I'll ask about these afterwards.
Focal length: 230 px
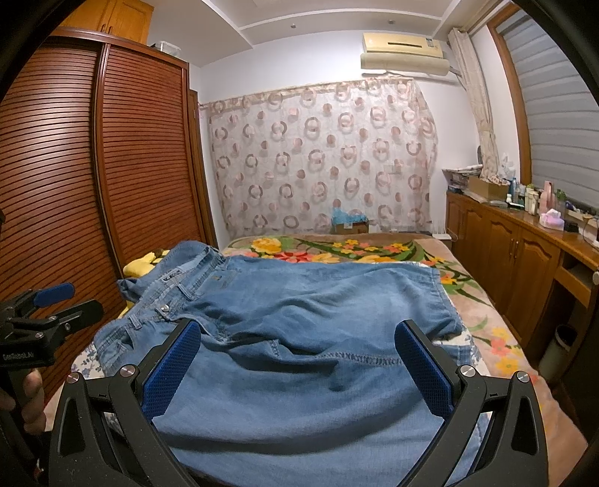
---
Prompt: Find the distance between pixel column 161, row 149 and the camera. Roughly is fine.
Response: 1.1 m

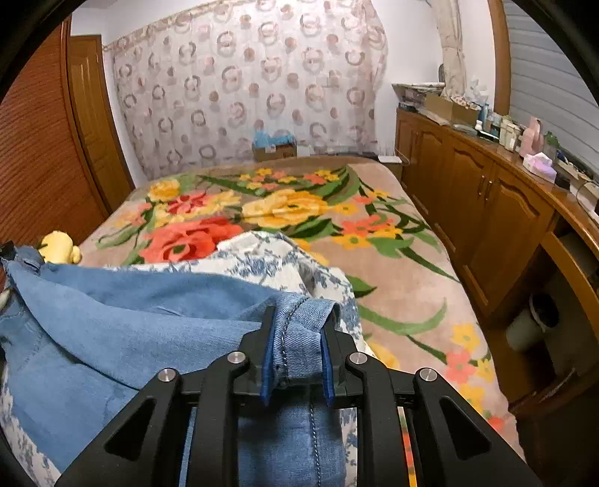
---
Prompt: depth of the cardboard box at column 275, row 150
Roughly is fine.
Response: 1.5 m

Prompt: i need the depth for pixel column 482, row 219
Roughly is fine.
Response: 0.8 m

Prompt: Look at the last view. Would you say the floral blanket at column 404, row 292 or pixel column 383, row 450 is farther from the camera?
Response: the floral blanket at column 404, row 292

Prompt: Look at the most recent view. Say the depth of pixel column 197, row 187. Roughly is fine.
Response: 1.1 m

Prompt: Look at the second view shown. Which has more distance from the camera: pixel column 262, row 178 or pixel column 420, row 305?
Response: pixel column 262, row 178

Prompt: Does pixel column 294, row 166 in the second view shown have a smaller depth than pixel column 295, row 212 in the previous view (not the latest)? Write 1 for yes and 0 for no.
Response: 1

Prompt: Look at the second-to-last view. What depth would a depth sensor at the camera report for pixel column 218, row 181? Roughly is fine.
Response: 2.3 m

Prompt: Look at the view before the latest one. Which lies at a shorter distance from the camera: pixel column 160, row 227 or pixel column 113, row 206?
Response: pixel column 113, row 206

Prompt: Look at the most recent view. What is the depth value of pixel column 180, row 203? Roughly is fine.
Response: 1.0 m

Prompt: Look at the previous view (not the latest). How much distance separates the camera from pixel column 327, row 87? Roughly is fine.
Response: 1.7 m

